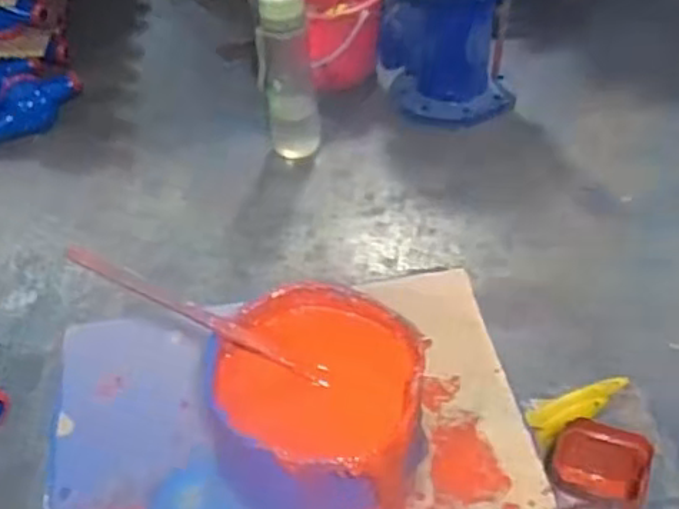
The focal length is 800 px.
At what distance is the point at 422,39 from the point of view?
1296 mm

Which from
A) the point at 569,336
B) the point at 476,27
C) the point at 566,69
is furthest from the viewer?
the point at 566,69

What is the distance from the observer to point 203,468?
2.051 ft

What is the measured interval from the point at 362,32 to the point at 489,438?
0.888 meters

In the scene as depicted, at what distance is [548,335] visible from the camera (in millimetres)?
1039

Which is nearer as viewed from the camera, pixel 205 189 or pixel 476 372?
pixel 476 372

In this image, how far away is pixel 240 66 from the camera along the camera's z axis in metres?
1.481

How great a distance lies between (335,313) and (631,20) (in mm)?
1120

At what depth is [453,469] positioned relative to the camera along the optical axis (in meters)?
0.619

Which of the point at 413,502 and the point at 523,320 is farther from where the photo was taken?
the point at 523,320

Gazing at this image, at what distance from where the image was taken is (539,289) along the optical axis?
1.088 meters

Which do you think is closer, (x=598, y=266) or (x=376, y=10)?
(x=598, y=266)

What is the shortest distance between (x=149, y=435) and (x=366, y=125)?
2.675 ft

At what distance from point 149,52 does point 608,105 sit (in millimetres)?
855

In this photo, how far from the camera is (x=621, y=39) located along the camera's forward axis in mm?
1490

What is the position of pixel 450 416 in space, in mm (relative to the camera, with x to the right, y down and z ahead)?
(89, 131, 654)

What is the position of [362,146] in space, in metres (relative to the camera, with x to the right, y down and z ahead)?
(0.036, -0.175, 1.315)

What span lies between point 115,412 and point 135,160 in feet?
2.453

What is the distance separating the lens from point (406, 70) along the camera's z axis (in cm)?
136.1

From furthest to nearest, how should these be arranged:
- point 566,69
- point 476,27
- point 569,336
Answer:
point 566,69 > point 476,27 > point 569,336

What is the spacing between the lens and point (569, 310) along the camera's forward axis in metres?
1.062

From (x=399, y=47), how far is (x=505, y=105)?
19.9 centimetres

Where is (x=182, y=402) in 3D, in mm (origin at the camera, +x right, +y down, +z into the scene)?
(-136, 128, 680)
